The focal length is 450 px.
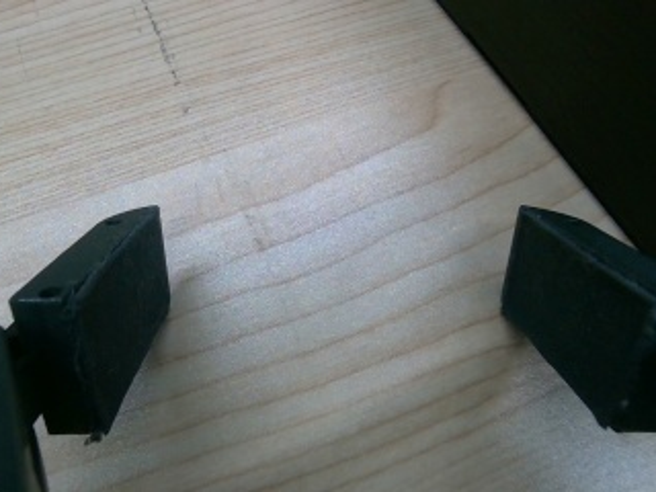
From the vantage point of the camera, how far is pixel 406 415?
9.2 centimetres

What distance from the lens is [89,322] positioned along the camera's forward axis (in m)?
0.063

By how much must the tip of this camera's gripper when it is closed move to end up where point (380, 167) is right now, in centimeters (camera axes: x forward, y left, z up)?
(0.9, -1.4, 1.6)

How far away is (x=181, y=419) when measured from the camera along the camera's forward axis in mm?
90

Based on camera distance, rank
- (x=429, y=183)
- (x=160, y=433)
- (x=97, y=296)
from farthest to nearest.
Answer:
(x=429, y=183) > (x=160, y=433) > (x=97, y=296)

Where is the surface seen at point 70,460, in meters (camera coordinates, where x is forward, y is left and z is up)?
(0.085, 0.051, -0.043)

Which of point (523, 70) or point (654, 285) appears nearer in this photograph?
point (654, 285)

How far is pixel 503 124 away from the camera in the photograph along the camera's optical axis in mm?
124

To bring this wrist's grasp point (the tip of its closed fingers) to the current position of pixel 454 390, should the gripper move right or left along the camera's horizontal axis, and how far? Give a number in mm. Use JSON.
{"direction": "right", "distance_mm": 27}

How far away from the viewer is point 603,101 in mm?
103

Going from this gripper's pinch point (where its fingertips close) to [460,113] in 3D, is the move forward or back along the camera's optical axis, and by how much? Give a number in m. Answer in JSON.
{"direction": "forward", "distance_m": 0.018}

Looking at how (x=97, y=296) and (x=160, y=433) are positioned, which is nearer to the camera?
(x=97, y=296)

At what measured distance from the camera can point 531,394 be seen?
0.312ft

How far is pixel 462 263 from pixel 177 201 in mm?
71

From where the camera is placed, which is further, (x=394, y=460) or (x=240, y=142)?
(x=240, y=142)

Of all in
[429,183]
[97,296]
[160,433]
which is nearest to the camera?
[97,296]

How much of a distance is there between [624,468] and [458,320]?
42mm

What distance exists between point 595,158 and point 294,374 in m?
0.088

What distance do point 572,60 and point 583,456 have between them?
8.7 centimetres

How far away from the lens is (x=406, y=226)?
0.110 meters

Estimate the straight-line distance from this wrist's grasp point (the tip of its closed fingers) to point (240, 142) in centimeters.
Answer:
3.4

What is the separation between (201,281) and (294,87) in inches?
2.46

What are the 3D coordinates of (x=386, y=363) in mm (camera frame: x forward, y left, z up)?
(96, -12, -25)

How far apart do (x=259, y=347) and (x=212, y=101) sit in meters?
0.071

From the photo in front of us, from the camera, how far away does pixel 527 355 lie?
9.9cm

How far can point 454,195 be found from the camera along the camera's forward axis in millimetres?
114

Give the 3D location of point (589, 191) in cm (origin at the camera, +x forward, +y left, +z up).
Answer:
(11.6, -6.6, 1.4)
